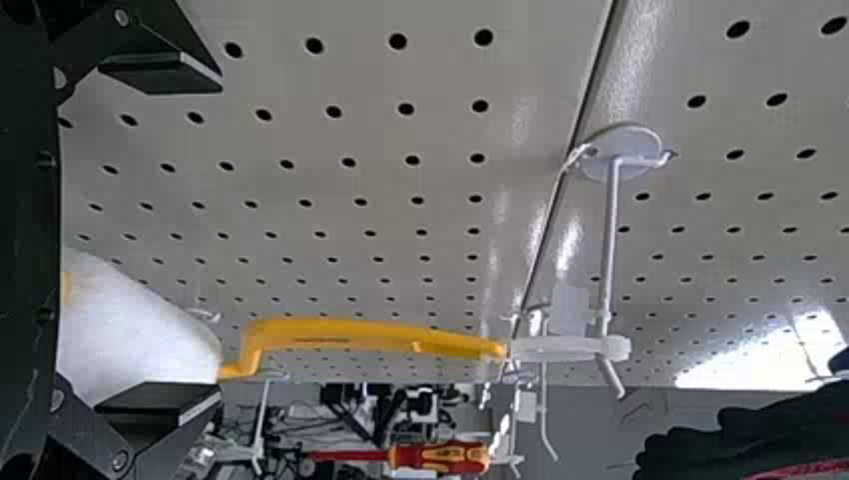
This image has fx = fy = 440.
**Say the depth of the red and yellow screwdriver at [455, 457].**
about 42.4 centimetres

